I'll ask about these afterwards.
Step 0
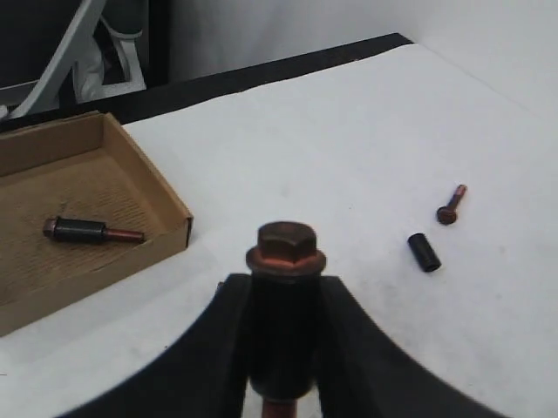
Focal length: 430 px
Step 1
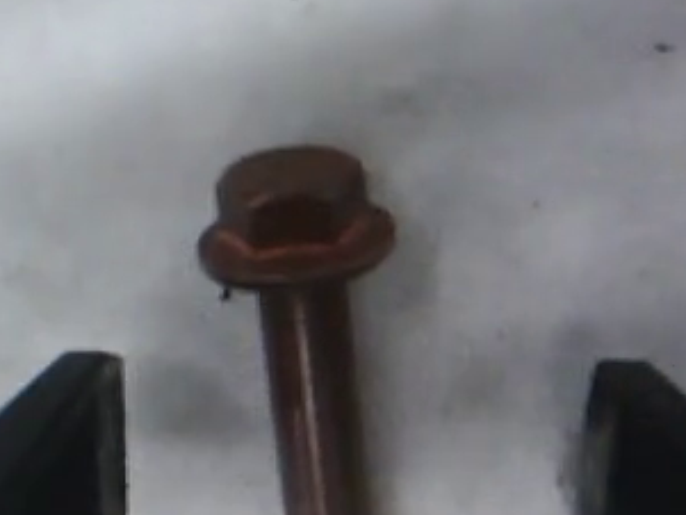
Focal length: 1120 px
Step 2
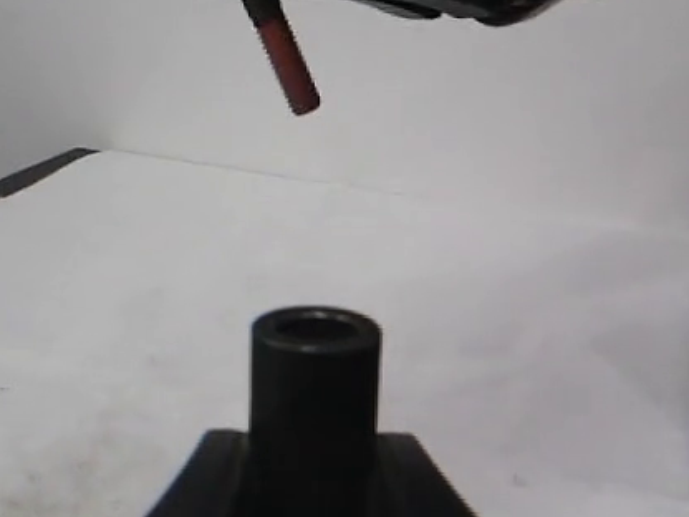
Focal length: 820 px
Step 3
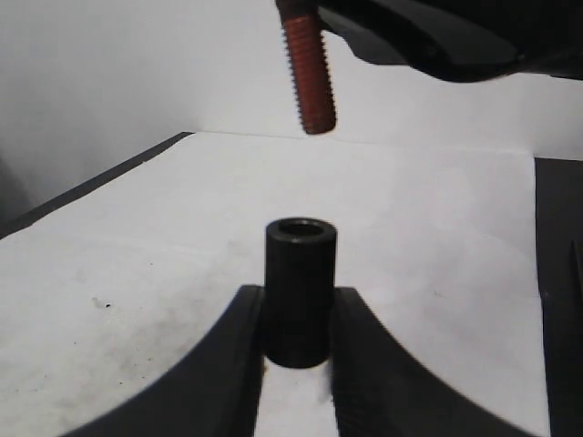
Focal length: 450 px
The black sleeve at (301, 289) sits 10.4 centimeters from the camera.
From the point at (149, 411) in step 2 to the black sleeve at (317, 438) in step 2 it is 36.2 centimeters.
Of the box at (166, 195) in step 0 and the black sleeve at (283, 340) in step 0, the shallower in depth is the black sleeve.
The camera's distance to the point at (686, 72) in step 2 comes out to 61.8 centimeters.
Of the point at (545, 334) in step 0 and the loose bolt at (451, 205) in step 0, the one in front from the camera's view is the point at (545, 334) in step 0.
